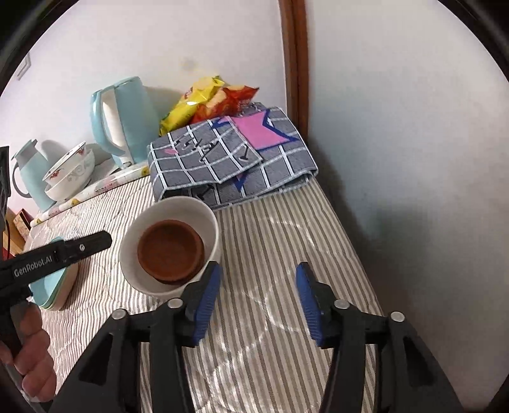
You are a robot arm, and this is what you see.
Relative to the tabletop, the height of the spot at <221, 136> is 5.8 cm.
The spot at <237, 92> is 10.8 cm above the tabletop.
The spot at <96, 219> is 0.0 cm above the tabletop.
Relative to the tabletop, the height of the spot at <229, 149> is 4.3 cm.
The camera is 21.2 cm above the tabletop.
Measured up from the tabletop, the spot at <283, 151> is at 4.4 cm.
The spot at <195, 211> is 4.9 cm above the tabletop.
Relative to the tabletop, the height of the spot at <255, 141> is 4.9 cm.
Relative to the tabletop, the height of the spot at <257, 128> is 6.2 cm.
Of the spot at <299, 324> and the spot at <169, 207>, the spot at <299, 324> is lower.
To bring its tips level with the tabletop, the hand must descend 8.8 cm.
